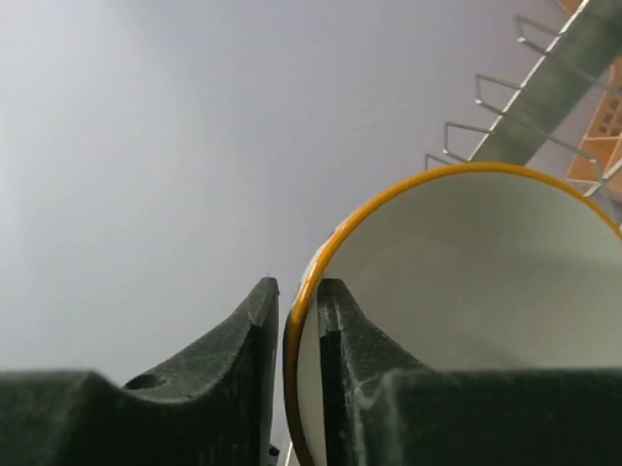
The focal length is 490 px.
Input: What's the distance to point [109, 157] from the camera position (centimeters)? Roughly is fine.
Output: Approx. 68 cm.
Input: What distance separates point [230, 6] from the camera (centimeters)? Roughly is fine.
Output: Approx. 66 cm.
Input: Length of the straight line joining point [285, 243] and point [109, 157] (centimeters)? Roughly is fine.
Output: Approx. 28 cm.
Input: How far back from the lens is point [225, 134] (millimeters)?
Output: Approx. 681 mm.
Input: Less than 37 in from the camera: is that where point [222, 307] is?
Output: Yes.
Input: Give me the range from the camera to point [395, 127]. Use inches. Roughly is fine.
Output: Approx. 27 in.
